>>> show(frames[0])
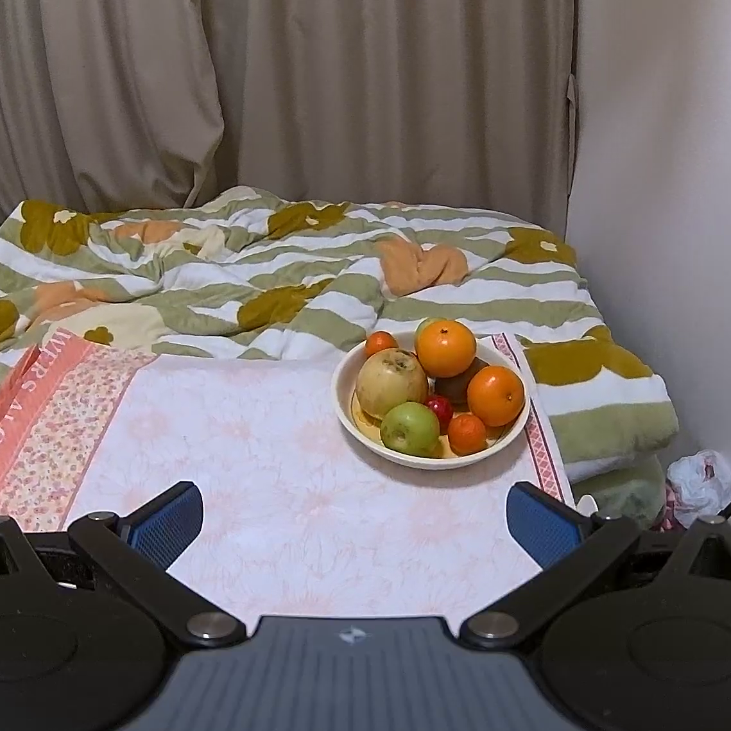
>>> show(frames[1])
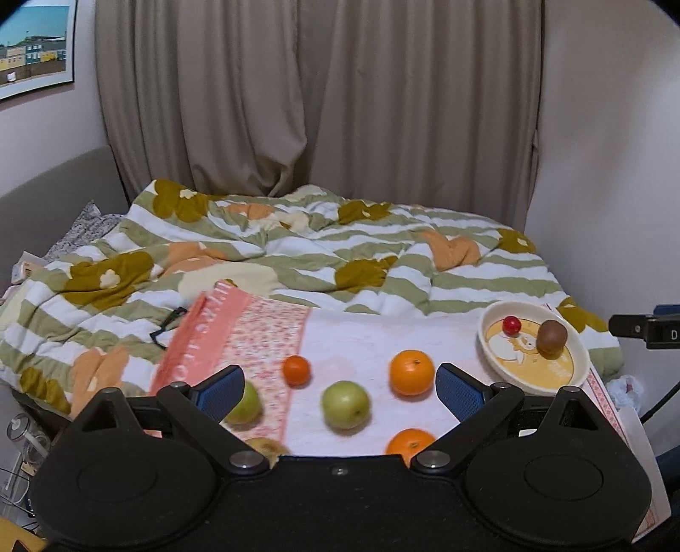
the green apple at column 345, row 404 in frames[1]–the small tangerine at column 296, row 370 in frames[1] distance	0.085 metres
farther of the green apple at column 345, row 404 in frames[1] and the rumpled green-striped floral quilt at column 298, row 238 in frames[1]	the rumpled green-striped floral quilt
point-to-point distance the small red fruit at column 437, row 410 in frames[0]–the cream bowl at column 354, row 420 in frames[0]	0.083 metres
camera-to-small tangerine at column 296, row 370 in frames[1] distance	0.378 metres
